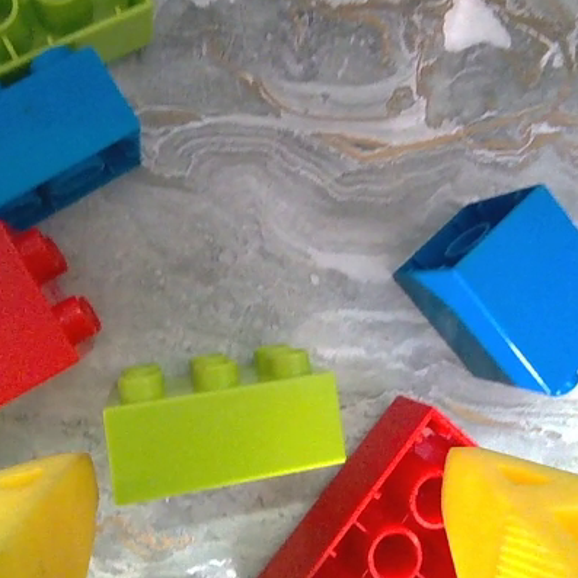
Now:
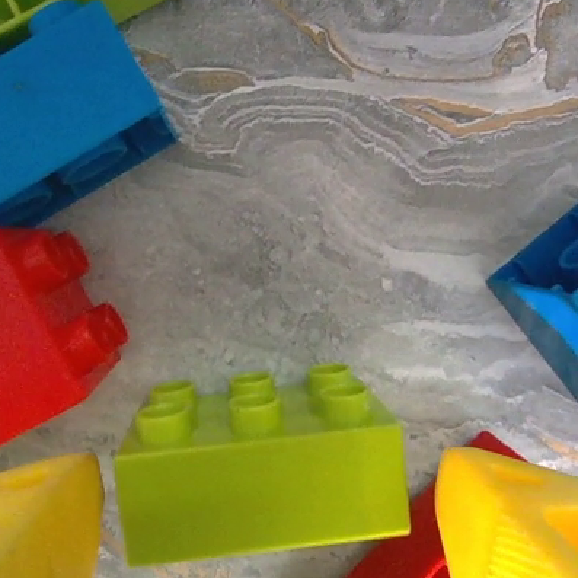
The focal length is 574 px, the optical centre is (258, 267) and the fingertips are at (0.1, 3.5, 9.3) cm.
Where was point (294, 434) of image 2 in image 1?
[249, 384]
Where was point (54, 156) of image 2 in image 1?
[53, 165]
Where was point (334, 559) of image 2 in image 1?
[282, 520]
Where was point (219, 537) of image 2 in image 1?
[194, 472]
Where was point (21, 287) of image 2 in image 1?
[26, 269]
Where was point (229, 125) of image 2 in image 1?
[183, 153]
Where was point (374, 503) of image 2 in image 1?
[315, 438]
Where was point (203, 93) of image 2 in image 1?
[161, 127]
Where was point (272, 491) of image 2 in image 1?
[237, 430]
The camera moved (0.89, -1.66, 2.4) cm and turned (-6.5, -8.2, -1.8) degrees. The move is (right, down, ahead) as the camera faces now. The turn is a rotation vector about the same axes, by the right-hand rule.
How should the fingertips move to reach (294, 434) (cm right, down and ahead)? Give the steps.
Same point in image 1: (249, 384)
Lens distortion: small
Corrected for the turn = (249, 384) rotated by (6.5, 8.2, 1.8) degrees = (328, 319)
Parallax in y = 319 − 434 = -115 px
Pixels from centre = 319 − 267 = 52 px
Depth = (focal length × move down − pixels from centre × move ahead) / parallax = (574 × (-1.66) − 52 × 2.4) / (-115) = (-952.84 − 124.8) / (-115) = -1077.64 / (-115) = 9.4 cm
Right of the camera = (x − centre x) × depth / focal length = (294 − 258) × 9.4 / 574 = 0.6 cm
Down from the camera = (y − centre y) × depth / focal length = (434 − 267) × 9.4 / 574 = 2.7 cm
From the fingertips = (right, down, depth) − fingertips = (0.6, 2.7, 9.4) − (0.1, 3.5, 9.3) = (0.5, -0.8, 0.1) cm
Between the fingers? yes
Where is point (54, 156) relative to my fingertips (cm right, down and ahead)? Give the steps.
Same point in image 1: (53, 165)
Lens distortion: small
Corrected for the turn = (53, 165) rotated by (6.5, 8.2, 1.8) degrees = (142, 96)
Parallax in x = 142 − 54 = 88 px
Pixels from centre = 142 − 258 = -116 px
Depth = (focal length × move right − pixels from centre × move ahead) / parallax = (574 × 0.89 − (-116) × 2.4) / 88 = (510.86 − (-278.4)) / 88 = 789.26 / 88 = 9.0 cm
Right of the camera = (x − centre x) × depth / focal length = (54 − 258) × 9.0 / 574 = -3.2 cm
Down from the camera = (y − centre y) × depth / focal length = (156 − 267) × 9.0 / 574 = -1.7 cm
From the fingertips = (right, down, depth) − fingertips = (-3.2, -1.7, 9.0) − (0.1, 3.5, 9.3) = (-3.3, -5.2, -0.3) cm
Between the fingers? no
